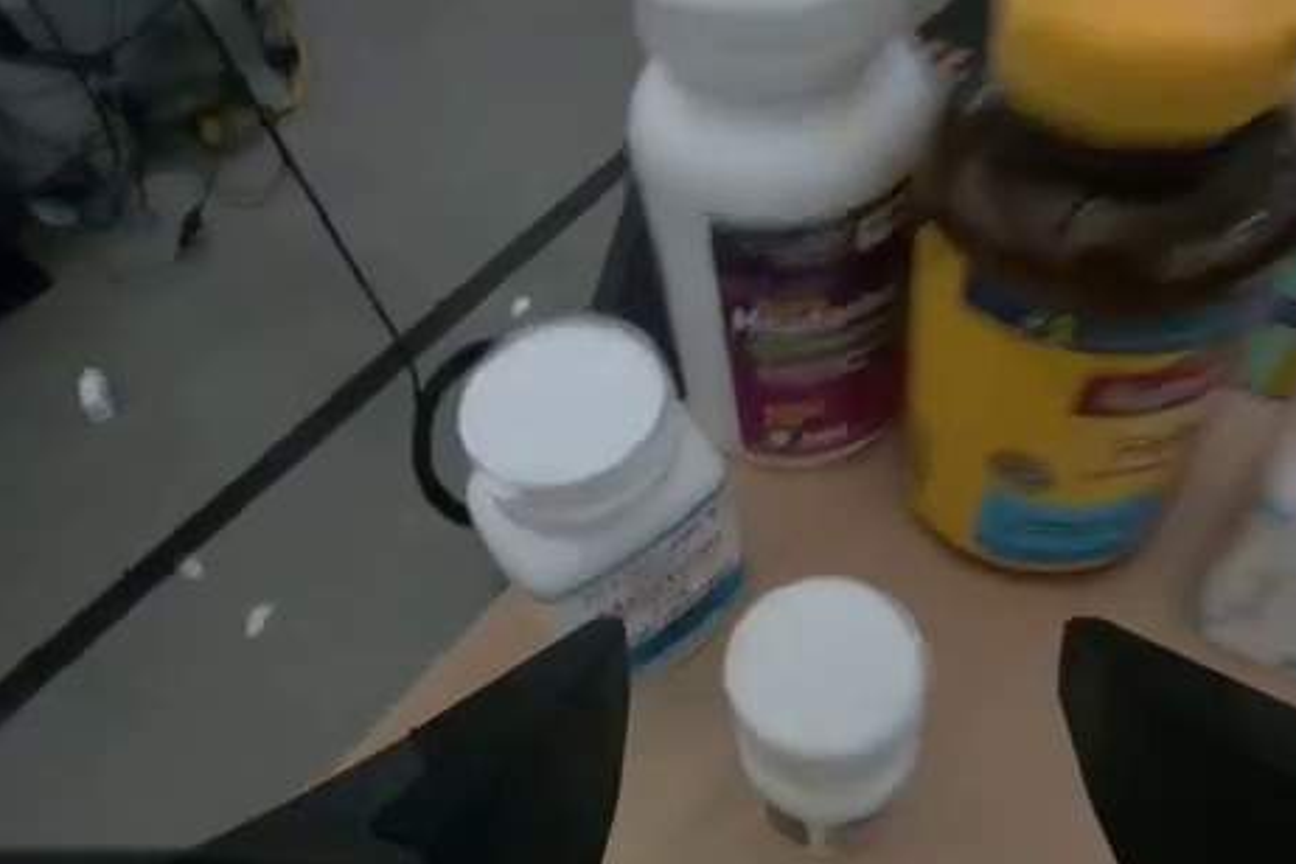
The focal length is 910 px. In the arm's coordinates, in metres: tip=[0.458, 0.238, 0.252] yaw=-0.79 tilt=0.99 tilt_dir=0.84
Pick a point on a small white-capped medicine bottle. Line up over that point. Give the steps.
Small white-capped medicine bottle: at (823, 649)
Where the gripper would land: (852, 826)
Gap right in the image ≈ -0.004 m
Gap up in the image ≈ 0.022 m
Image right, in the arm's axes = (cos(yaw), sin(yaw)) = (cos(-0.79), sin(-0.79)) = (0.704, -0.710)
Image up, in the arm's axes = (-sin(yaw), cos(yaw)) = (0.710, 0.704)
Move = gap right * image right + gap up * image up = -0.004 * (0.704, -0.710) + 0.022 * (0.710, 0.704) = (0.013, 0.018) m
Target = tip + move = (0.458, 0.238) + (0.013, 0.018) = (0.471, 0.256) m
Length of the move = sqrt(0.013^2 + 0.018^2) = 0.022 m
Lined up before the move (within 0.02 m)? 0.022 >= 0.02, so no
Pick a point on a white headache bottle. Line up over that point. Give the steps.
White headache bottle: at (786, 93)
Where the gripper would land: (852, 826)
Gap right in the image ≈ -0.005 m
Gap up in the image ≈ 0.111 m
Image right, in the arm's axes = (cos(yaw), sin(yaw)) = (cos(-0.79), sin(-0.79)) = (0.704, -0.710)
Image up, in the arm's axes = (-sin(yaw), cos(yaw)) = (0.710, 0.704)
Move = gap right * image right + gap up * image up = -0.005 * (0.704, -0.710) + 0.111 * (0.710, 0.704) = (0.075, 0.082) m
Target = tip + move = (0.458, 0.238) + (0.075, 0.082) = (0.533, 0.320) m
Length of the move = sqrt(0.075^2 + 0.082^2) = 0.111 m
Lined up before the move (within 0.02 m)? 0.111 >= 0.02, so no
